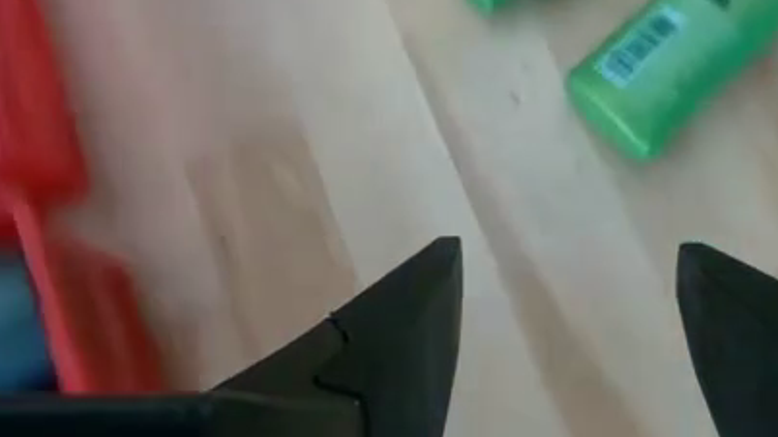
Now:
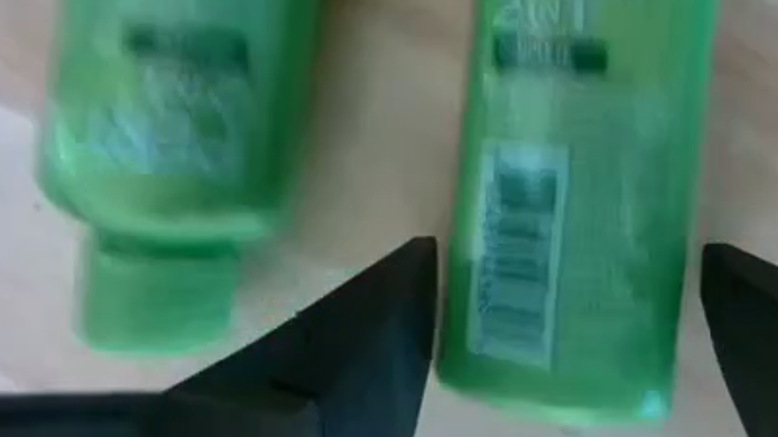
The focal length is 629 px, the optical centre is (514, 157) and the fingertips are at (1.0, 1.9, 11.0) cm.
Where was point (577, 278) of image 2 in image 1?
[657, 66]
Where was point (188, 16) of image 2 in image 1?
out of view
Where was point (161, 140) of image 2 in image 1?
out of view
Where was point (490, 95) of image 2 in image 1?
out of view
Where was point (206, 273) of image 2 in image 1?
out of view
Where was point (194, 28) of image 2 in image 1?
out of view
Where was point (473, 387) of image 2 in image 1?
[585, 80]
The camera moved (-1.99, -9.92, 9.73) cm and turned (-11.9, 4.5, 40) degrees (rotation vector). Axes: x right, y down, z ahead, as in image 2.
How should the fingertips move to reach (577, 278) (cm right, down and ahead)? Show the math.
Same point in image 1: (657, 66)
Lens distortion: small
Without the rotation = (657, 66) rotated by (11.9, -4.5, -40) degrees = (475, -121)
Disparity in y = -121 − 278 = -399 px
Pixels from centre = -121 − 157 = -278 px
Depth = (focal length × move down − pixels from centre × move ahead) / disparity = (629 × (-9.92) − (-278) × 9.73) / (-399) = (-6239.68 − (-2704.94)) / (-399) = -3534.74 / (-399) = 8.9 cm
Right of the camera = (x − centre x) × depth / focal length = (577 − 514) × 8.9 / 629 = 0.9 cm
Down from the camera = (y − centre y) × depth / focal length = (278 − 157) × 8.9 / 629 = 1.7 cm
Offset = (right, down, depth) − fingertips = (0.9, 1.7, 8.9) − (1.0, 1.9, 11.0) = (-0.1, -0.2, -2.1) cm
Would the fingertips close on that exact spot? yes
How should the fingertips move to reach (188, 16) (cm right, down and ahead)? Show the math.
Same point in image 1: out of view, so can't triangulate
Depth ≈ 9.1 cm
Right of the camera = (x − centre x) × depth / focal length = (188 − 514) × 9.1 / 629 = -4.7 cm
Down from the camera = (y − centre y) × depth / focal length = (16 − 157) × 9.1 / 629 = -2.0 cm
Offset = (right, down, depth) − fingertips = (-4.7, -2.0, 9.1) − (1.0, 1.9, 11.0) = (-5.7, -3.9, -1.9) cm
Would the fingertips close on that exact spot? no
